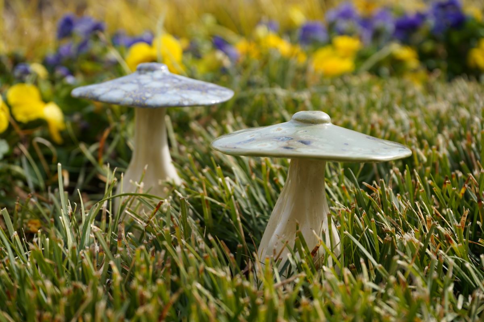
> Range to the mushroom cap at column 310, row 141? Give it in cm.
About 44.2 cm from the camera.
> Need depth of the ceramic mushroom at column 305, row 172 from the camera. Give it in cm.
The camera is 48.0 cm from the ceramic mushroom at column 305, row 172.
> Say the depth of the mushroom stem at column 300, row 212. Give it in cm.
The depth is 48.4 cm.
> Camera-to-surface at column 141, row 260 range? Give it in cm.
About 45.2 cm.
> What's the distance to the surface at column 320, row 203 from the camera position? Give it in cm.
It's 48.9 cm away.
